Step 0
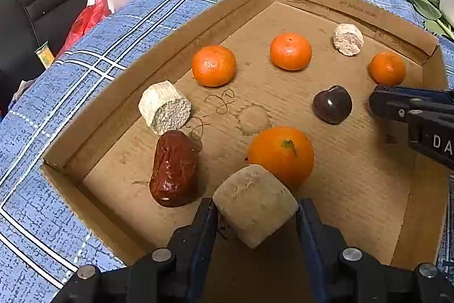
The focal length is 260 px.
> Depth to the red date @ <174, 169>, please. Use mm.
124 millimetres.
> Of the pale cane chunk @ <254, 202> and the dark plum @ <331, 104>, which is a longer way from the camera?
The dark plum.
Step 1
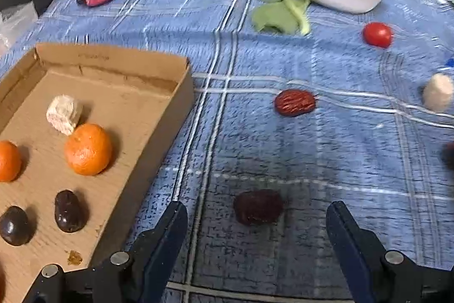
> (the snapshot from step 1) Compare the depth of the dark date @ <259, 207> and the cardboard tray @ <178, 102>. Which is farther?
The cardboard tray.
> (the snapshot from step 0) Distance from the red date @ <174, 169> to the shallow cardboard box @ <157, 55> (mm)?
91 millimetres.
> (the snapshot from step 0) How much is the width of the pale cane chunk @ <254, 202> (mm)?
29 millimetres.
